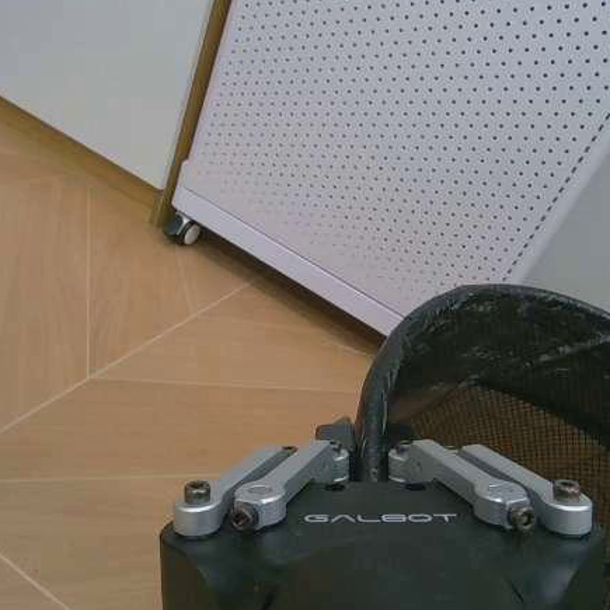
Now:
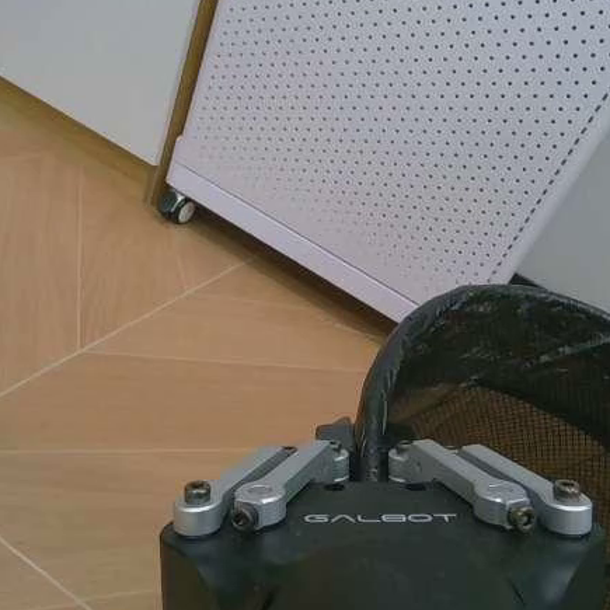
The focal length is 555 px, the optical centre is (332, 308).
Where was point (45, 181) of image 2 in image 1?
[54, 205]
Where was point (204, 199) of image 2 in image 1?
[208, 222]
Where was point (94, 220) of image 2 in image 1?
[102, 244]
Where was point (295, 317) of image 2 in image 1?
[298, 339]
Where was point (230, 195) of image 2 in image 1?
[235, 219]
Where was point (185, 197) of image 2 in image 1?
[191, 219]
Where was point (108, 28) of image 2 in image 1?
[116, 57]
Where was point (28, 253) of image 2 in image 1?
[38, 278]
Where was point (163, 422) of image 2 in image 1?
[171, 448]
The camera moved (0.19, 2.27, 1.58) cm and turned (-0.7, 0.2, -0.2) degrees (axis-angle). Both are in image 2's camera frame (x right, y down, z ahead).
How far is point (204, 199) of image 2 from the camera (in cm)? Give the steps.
Match in image 1: (208, 222)
Lens distortion: small
Without the rotation = (208, 222) rotated by (0.7, -0.2, 0.2) degrees = (206, 215)
Disparity in y = 215 - 199 = 16 px
Pixels from centre = 215 - 308 = -93 px
Depth = (focal length * move down - pixels from centre * move ahead) / disparity = (555 * 2.27 - (-93) * 1.58) / 16 = (1259.85 - (-146.94)) / 16 = 1406.79 / 16 = 87.9 cm
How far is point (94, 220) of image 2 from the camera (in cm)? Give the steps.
Match in image 1: (102, 244)
Lens distortion: small
Without the rotation = (102, 244) rotated by (0.7, -0.2, 0.2) degrees = (100, 236)
Disparity in y = 236 - 220 = 16 px
Pixels from centre = 236 - 308 = -72 px
Depth = (focal length * move down - pixels from centre * move ahead) / disparity = (555 * 2.27 - (-72) * 1.58) / 16 = (1259.85 - (-113.76)) / 16 = 1373.61 / 16 = 85.9 cm
